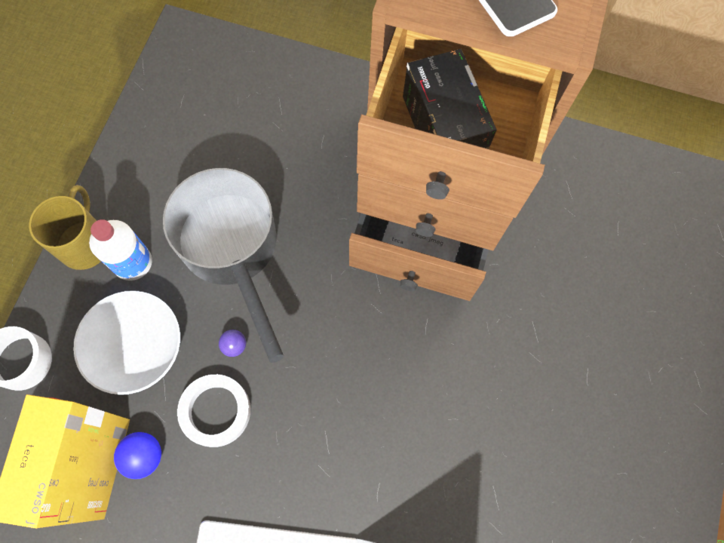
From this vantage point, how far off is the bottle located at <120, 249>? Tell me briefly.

Approximately 99.2 centimetres.

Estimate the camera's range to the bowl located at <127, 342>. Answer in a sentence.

The depth is 105.7 centimetres.

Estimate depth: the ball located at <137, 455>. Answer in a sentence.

That's 94.4 centimetres.

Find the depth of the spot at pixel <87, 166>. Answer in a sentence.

It's 115.7 centimetres away.

